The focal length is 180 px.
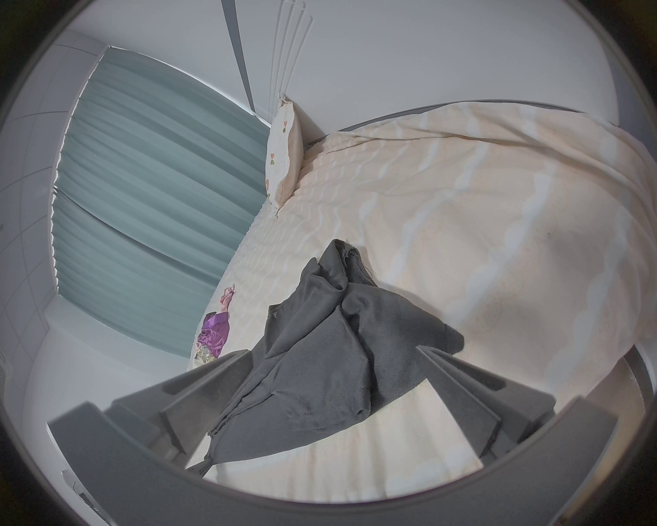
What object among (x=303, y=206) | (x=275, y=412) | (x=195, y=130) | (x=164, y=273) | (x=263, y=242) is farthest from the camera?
(x=164, y=273)

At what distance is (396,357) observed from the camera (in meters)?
0.118

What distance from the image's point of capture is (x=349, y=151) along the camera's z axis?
1.428ft

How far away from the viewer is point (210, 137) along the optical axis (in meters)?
1.122

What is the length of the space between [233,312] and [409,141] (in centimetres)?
70.8

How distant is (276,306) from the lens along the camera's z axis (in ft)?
0.959

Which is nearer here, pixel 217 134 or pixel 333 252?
pixel 333 252

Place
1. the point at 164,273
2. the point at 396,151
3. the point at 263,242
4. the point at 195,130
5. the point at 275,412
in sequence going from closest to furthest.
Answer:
the point at 275,412 → the point at 396,151 → the point at 263,242 → the point at 195,130 → the point at 164,273

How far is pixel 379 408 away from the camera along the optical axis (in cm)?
11.3

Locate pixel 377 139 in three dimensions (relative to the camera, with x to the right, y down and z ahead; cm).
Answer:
(11.2, -27.4, 33.4)

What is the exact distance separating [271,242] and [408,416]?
0.550 m

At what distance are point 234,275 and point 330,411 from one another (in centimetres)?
87.2

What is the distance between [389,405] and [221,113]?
190.1cm

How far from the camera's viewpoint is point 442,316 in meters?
0.116

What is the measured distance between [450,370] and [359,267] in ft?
0.503

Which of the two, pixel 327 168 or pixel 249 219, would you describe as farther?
pixel 249 219

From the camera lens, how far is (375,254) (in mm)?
199

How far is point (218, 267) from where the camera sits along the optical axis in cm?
167.6

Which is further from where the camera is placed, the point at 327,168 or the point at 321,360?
the point at 327,168

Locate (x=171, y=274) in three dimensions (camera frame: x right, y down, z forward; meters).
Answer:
(-1.656, 0.123, 1.503)

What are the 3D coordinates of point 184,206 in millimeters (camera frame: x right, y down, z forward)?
(-1298, -514, 1301)

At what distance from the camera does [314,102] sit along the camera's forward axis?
15.66 inches

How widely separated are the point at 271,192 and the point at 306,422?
2.298ft
